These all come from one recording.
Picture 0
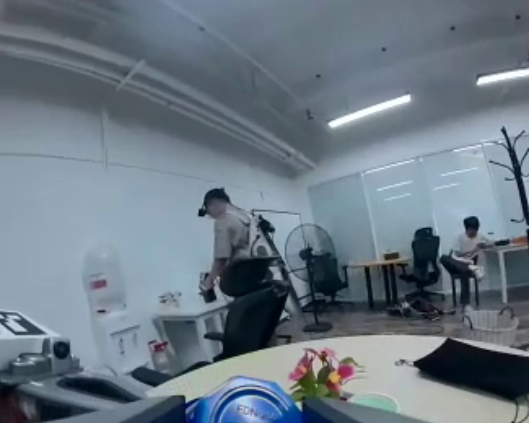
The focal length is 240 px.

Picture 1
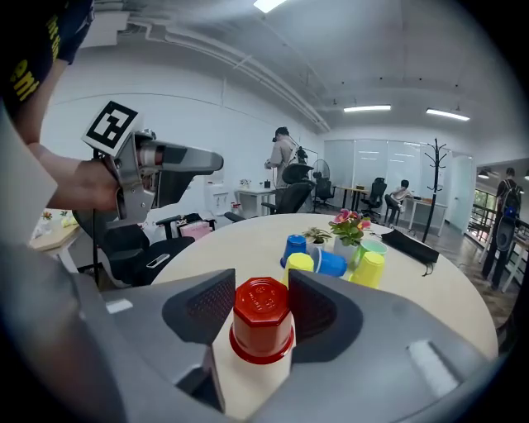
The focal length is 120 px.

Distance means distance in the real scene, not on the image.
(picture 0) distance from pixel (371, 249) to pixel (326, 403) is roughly 4.65 m
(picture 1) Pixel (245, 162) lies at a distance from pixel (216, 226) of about 1.25 m.
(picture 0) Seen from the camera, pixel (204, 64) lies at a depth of 3.04 m.
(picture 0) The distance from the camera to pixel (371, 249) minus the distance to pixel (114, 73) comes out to 2.46 m.
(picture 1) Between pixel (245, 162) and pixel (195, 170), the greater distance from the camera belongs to pixel (245, 162).
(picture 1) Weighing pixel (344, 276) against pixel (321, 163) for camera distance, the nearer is pixel (344, 276).
